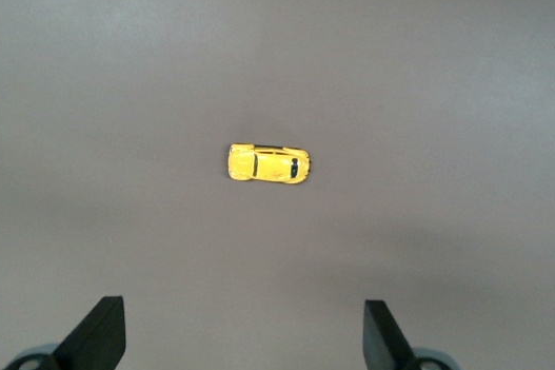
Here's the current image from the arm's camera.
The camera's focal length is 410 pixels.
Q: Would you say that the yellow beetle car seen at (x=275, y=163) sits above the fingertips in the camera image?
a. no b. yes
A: b
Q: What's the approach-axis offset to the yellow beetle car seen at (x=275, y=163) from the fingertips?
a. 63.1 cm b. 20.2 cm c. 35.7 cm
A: c
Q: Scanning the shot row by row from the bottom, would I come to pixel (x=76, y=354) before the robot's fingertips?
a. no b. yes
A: b
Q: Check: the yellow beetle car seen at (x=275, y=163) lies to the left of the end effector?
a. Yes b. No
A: b
